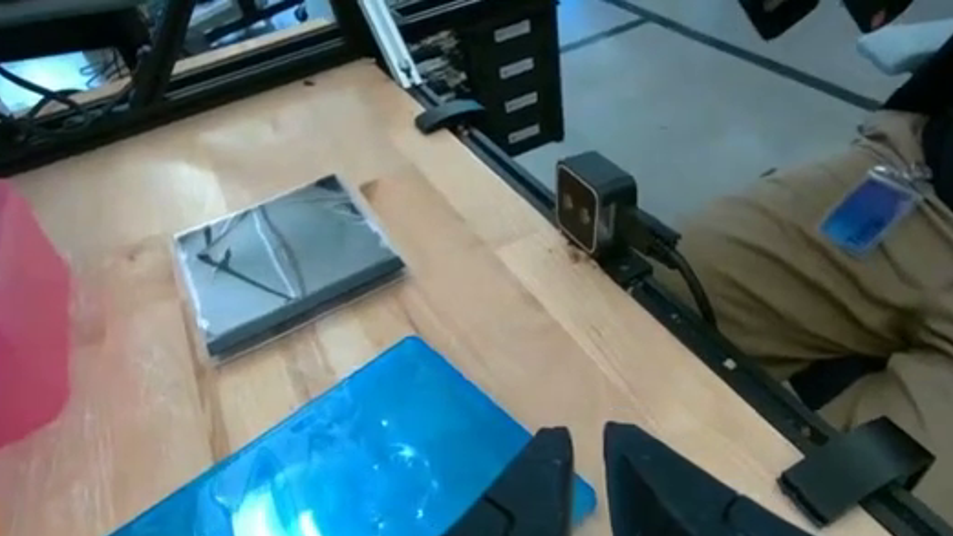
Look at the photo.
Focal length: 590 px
Query: Relative to where the hand is now, is the blue case near (331, 485) left or right?
[1] right
[2] left
Result: [2]
Query: How far does the hand have to reach forward to get level with the blue case near (331, 485)?
[1] 0.07 meters
[2] 0.13 meters
[3] 0.22 meters
[4] 0.38 meters
Result: [2]
